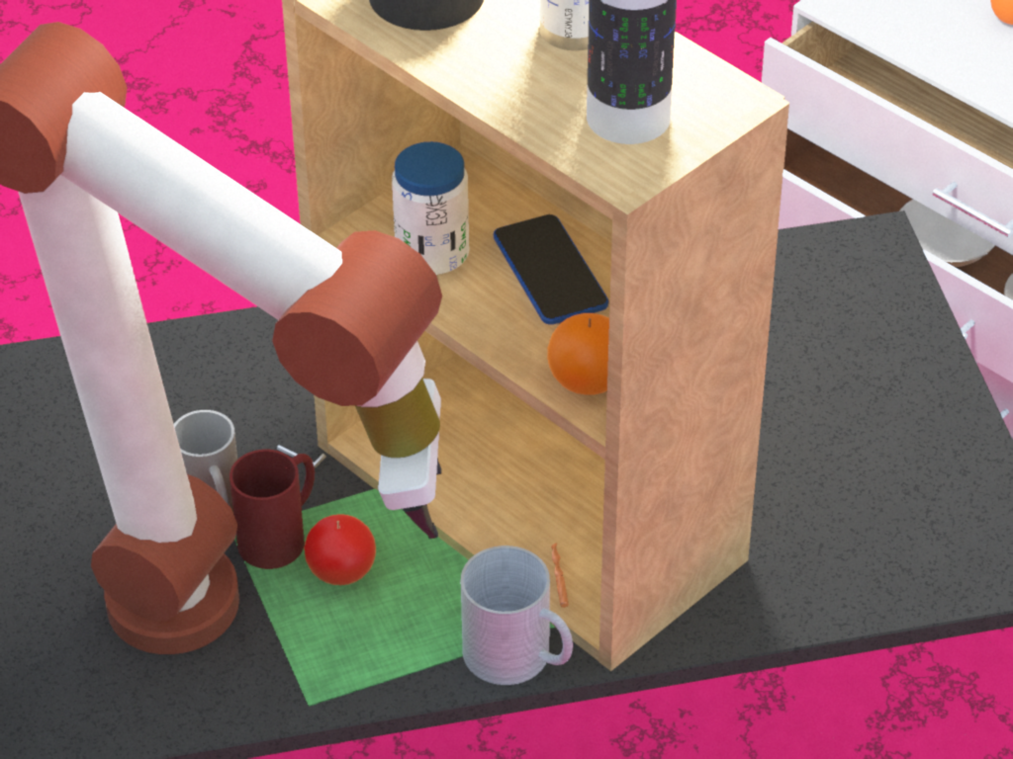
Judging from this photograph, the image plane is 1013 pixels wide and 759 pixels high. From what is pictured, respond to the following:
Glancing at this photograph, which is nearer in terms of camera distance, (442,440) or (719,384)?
(719,384)

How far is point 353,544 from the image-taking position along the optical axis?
280.6 cm

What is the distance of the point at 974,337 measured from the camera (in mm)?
3533

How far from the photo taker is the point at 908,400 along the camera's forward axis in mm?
3039

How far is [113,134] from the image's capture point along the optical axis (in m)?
2.337

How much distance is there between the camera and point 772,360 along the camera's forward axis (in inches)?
121.50

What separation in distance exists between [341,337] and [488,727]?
4.850 feet

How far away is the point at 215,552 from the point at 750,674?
1.180 m

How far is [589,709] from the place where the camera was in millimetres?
3678

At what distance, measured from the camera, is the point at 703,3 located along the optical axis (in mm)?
4786

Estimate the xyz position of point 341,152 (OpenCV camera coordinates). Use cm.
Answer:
(-16.7, -23.1, 271.4)

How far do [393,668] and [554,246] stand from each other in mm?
468

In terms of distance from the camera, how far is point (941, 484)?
9.674 feet

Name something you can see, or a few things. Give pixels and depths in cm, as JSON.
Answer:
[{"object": "jar", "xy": [432, 204], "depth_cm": 263.8}]

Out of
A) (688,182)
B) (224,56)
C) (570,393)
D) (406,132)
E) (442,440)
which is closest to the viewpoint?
(688,182)

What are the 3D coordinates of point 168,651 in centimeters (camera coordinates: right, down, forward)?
(-35.1, 28.3, 277.9)

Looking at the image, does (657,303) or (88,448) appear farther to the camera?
(88,448)

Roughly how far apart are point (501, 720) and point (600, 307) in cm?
113.6
